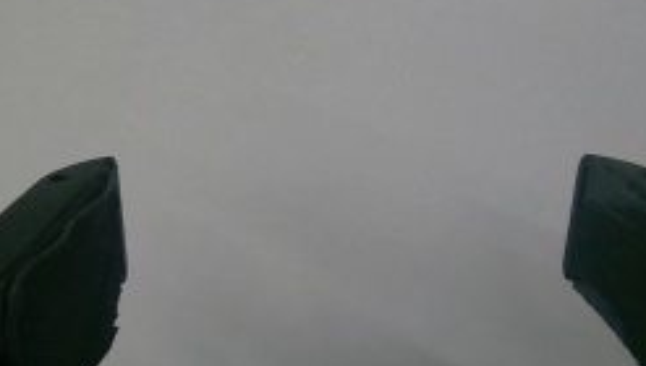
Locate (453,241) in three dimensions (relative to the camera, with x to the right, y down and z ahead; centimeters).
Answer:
(3.3, 1.5, 14.9)

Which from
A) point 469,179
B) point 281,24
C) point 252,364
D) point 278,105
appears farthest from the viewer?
point 281,24

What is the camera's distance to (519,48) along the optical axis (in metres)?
0.189

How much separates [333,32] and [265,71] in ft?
0.097

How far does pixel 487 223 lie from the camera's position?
0.151m

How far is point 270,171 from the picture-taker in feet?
0.546

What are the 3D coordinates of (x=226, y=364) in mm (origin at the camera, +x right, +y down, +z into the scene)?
(-23, 42, 135)

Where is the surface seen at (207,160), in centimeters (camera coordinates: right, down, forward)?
(-3.5, -0.7, 17.0)

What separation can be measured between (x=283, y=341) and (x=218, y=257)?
2.9 cm

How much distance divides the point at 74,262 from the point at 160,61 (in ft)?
0.451

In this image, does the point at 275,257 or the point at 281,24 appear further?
the point at 281,24

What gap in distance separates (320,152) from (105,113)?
0.075 m

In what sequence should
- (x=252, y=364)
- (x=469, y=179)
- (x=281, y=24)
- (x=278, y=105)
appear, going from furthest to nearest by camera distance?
(x=281, y=24) > (x=278, y=105) > (x=469, y=179) > (x=252, y=364)

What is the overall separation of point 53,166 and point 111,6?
0.264ft

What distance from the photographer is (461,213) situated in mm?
154

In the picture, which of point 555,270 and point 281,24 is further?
point 281,24

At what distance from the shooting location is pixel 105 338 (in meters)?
0.085

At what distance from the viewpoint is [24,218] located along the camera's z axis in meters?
0.073

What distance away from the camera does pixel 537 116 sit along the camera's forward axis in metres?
0.171

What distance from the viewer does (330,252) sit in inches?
5.89

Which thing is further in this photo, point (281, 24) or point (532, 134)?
point (281, 24)

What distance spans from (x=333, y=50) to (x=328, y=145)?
0.137ft

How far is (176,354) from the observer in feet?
0.449
